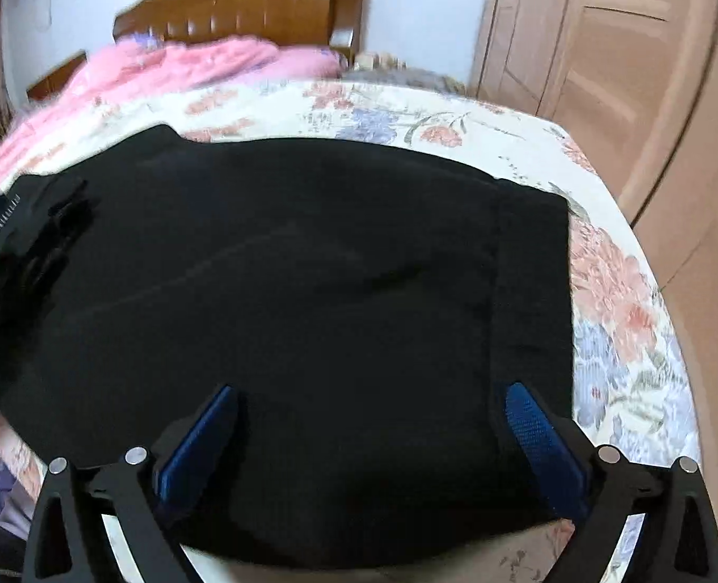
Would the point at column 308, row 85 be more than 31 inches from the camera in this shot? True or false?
false

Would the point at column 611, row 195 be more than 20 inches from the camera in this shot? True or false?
false

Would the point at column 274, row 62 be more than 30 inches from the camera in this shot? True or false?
true

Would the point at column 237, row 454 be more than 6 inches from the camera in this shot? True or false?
false

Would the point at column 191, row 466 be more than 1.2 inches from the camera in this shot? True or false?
true

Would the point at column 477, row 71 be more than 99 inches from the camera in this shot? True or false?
false

